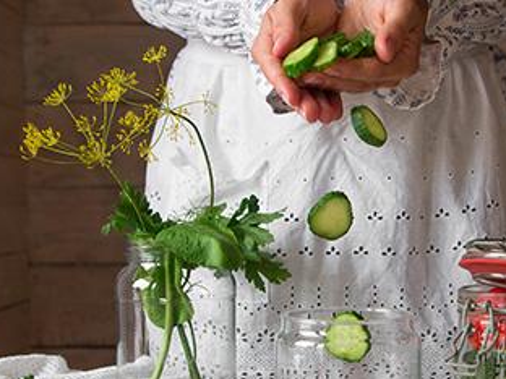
**Question:** Can I get the width of the cucumber slice located at <347, 337>? [metres]
**Answer:** 0.03 meters.

**Question:** Tell me how far into the scene the cucumber slice located at <347, 337> sits, measured from the camera. [metres]
**Answer:** 1.47 meters.

